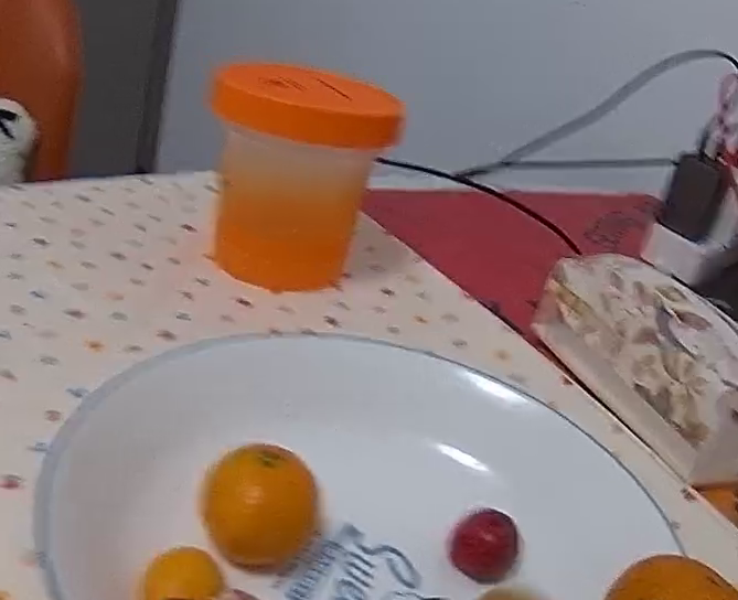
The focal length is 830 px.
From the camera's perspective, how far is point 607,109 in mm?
956

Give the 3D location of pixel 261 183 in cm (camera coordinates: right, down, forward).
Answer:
(-5.4, -6.0, 41.9)

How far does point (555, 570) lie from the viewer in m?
0.273

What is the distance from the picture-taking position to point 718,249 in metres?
0.654

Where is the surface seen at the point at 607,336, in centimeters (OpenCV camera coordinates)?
(12.4, 1.7, 41.5)

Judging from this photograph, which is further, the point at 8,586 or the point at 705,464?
the point at 705,464

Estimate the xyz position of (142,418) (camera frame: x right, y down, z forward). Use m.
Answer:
(-0.076, 0.039, 0.267)

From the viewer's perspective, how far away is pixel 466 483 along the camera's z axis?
305 millimetres

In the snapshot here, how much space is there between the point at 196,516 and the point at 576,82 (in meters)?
0.873

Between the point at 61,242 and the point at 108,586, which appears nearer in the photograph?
the point at 108,586

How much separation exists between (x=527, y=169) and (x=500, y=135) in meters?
0.070

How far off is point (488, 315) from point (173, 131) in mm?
1503

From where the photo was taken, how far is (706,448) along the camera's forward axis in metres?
0.349

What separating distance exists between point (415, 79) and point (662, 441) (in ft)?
3.076

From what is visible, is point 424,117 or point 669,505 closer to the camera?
point 669,505

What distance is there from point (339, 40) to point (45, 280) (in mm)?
1040

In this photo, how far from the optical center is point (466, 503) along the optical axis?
0.299m

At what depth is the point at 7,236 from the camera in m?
0.434

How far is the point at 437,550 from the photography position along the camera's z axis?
0.913 ft

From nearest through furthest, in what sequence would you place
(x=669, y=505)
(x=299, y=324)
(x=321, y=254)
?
(x=669, y=505), (x=299, y=324), (x=321, y=254)

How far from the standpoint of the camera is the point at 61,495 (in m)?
0.216

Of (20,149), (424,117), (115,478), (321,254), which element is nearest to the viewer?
(115,478)

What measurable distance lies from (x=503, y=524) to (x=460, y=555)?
0.018 meters
